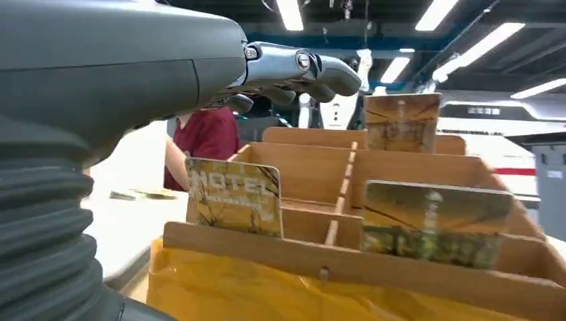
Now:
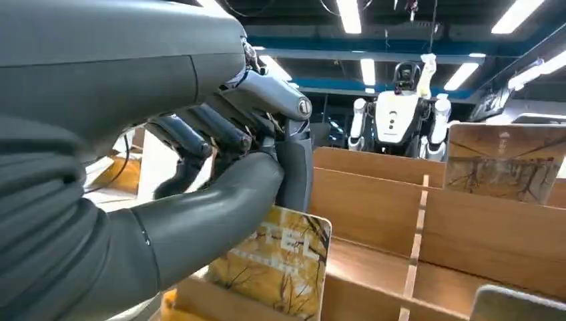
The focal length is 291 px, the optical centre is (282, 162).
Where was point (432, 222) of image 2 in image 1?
[359, 175]
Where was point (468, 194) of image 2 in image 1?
[383, 151]
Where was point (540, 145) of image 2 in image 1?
[423, 108]
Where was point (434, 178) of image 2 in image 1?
[360, 144]
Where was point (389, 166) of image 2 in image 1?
[326, 138]
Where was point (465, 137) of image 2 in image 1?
[376, 106]
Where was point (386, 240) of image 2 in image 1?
[327, 195]
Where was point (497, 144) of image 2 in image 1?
[397, 110]
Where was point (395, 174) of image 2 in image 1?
[331, 144]
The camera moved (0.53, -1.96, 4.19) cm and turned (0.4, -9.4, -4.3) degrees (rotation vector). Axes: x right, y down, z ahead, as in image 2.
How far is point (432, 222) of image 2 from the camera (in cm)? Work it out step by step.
In image 1: (359, 175)
Lens distortion: small
With the camera's turn undone = (359, 175) rotated by (-0.4, 9.4, 4.3) degrees = (412, 186)
Disparity in y = 186 - 222 = -36 px
Pixels from centre = 186 - 162 = 24 px
Depth = (focal length * move down - pixels from centre * move ahead) / disparity = (291 * (-1.96) - 24 * 4.19) / (-36) = (-570.36 - 100.56) / (-36) = -670.92 / (-36) = 18.6 cm
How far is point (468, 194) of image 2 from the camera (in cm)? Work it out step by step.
In image 1: (383, 151)
Lens distortion: small
With the camera's turn undone = (383, 151) rotated by (-0.4, 9.4, 4.3) degrees = (441, 162)
Disparity in y = 162 - 194 = -32 px
Pixels from centre = 162 - 162 = 0 px
Depth = (focal length * move down - pixels from centre * move ahead) / disparity = (291 * (-1.96) - 0 * 4.19) / (-32) = (-570.36 - 0) / (-32) = -570.36 / (-32) = 17.8 cm
